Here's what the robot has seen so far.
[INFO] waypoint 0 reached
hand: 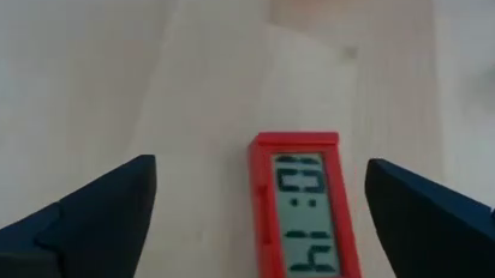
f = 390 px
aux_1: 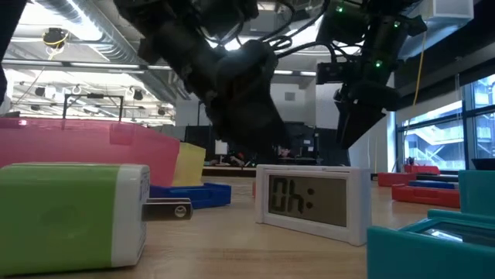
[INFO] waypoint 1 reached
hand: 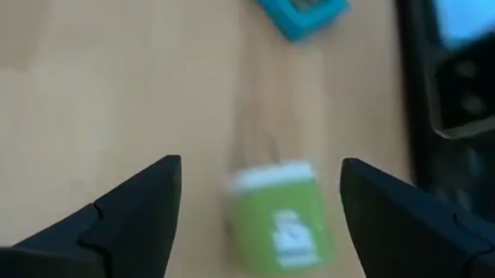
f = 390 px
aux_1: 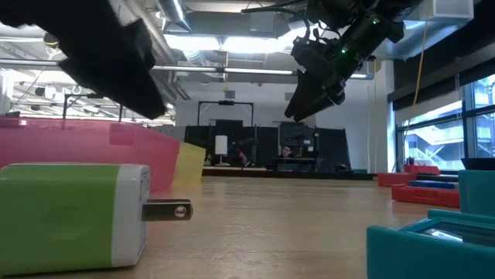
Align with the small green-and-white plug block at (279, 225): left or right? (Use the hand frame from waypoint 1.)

right

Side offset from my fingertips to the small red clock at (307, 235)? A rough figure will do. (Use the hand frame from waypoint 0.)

right 0.02 m

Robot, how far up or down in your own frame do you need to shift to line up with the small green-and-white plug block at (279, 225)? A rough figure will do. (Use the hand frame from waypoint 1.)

down 0.03 m

